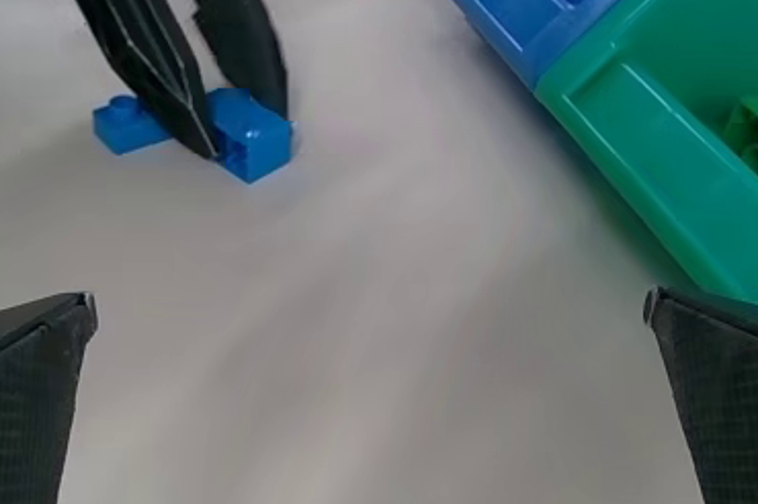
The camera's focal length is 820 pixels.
If a robot asked for the leftmost of the blue block at [255, 134] and the green block at [638, 72] picked the blue block at [255, 134], did it make a mistake?
no
Suppose a light puff of air blows the green block at [638, 72] slightly toward the camera's right. Do the green block at [638, 72] and the blue block at [255, 134] end up further apart or closer together?
further apart
